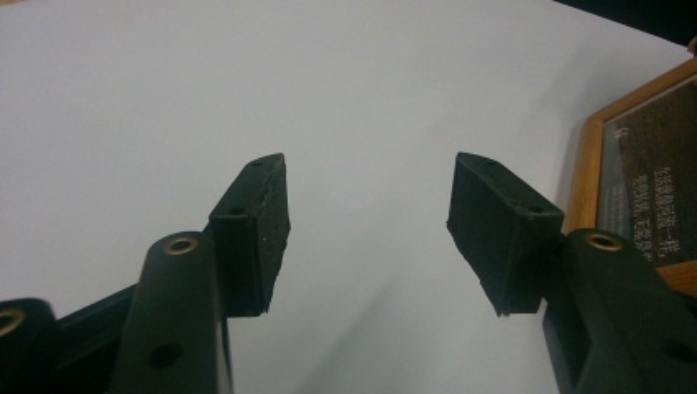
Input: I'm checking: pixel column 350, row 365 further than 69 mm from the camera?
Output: yes
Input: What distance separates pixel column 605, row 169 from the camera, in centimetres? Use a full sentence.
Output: Pixel column 605, row 169 has a depth from the camera of 22.7 cm.
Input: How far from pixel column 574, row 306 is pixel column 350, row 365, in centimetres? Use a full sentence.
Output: Measured in 3D, the distance from pixel column 350, row 365 to pixel column 574, row 306 is 9.5 cm.
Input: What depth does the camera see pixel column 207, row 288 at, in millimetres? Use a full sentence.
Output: The range from the camera to pixel column 207, row 288 is 63 mm.
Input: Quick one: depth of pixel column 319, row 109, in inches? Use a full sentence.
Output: Measured from the camera, pixel column 319, row 109 is 10.0 in away.
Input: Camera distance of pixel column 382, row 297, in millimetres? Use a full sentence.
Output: The range from the camera to pixel column 382, row 297 is 161 mm.
